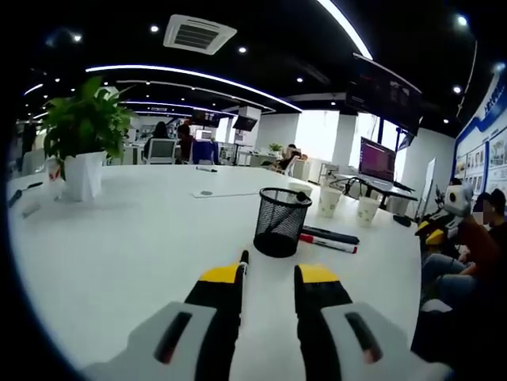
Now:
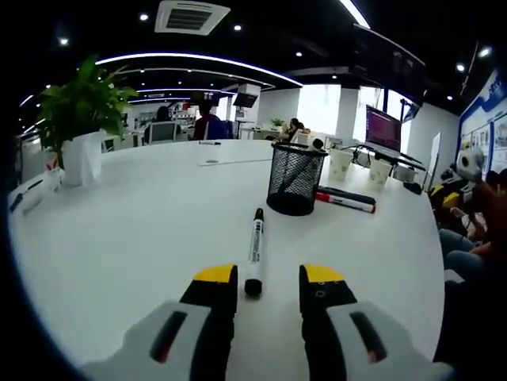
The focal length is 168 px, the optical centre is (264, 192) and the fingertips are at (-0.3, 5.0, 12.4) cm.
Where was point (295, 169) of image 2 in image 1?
[280, 215]
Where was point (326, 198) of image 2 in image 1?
[310, 239]
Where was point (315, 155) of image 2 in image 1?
[298, 206]
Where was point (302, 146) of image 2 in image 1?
[289, 191]
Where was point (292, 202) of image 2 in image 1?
[278, 242]
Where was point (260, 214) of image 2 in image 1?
[245, 257]
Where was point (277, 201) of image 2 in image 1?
[263, 241]
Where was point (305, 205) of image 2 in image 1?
[289, 246]
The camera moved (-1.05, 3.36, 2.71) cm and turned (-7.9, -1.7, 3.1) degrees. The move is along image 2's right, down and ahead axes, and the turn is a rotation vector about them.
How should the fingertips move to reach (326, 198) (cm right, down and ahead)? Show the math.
Match in image 1: (310, 239)
Lens distortion: too large to triangulate
Depth ≈ 30.3 cm
Right of the camera ≈ 11.7 cm
Down from the camera ≈ 1.0 cm
Offset = (right, down, depth) - fingertips = (11.7, 1.0, 30.3) - (-0.3, 5.0, 12.4) = (12.0, -4.0, 17.9) cm
Between the fingers? no
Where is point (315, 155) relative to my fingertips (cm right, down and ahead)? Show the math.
Match in image 1: (298, 206)
Lens distortion: too large to triangulate
Depth ≈ 21.1 cm
Right of the camera ≈ 6.7 cm
Down from the camera ≈ -5.0 cm
Offset = (right, down, depth) - fingertips = (6.7, -5.0, 21.1) - (-0.3, 5.0, 12.4) = (7.0, -10.0, 8.7) cm
Between the fingers? no
